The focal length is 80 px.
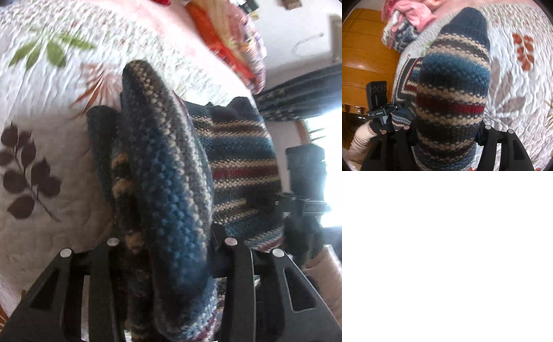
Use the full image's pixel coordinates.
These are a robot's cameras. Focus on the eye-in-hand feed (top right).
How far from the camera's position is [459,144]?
0.06 m

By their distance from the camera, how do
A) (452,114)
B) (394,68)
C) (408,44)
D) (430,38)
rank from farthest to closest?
1. (394,68)
2. (408,44)
3. (430,38)
4. (452,114)

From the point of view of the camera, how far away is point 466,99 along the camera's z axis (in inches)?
2.59

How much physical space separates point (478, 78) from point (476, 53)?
2.5 cm

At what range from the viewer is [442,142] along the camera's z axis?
0.06 meters

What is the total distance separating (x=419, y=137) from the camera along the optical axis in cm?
6.9

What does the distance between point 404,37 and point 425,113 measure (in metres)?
0.62

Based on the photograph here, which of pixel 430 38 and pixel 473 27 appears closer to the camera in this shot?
pixel 473 27

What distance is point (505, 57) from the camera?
0.15m

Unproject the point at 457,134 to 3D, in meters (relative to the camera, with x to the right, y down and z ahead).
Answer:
(0.009, 0.042, 0.063)

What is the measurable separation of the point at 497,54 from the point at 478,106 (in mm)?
165

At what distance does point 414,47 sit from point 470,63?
533 millimetres

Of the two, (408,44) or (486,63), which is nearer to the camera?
(486,63)

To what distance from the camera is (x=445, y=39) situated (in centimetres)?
7.5

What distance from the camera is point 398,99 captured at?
179 millimetres

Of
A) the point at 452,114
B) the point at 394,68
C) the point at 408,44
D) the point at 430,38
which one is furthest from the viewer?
the point at 394,68

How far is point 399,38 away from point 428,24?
0.27 meters

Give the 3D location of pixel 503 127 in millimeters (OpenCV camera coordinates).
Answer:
(121, 89, 134)

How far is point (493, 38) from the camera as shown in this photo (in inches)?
6.81

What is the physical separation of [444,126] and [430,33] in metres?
0.47

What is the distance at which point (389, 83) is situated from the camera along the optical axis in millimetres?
1441

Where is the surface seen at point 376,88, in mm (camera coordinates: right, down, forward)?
(-196, 4, 169)

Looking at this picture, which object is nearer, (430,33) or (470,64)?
(470,64)
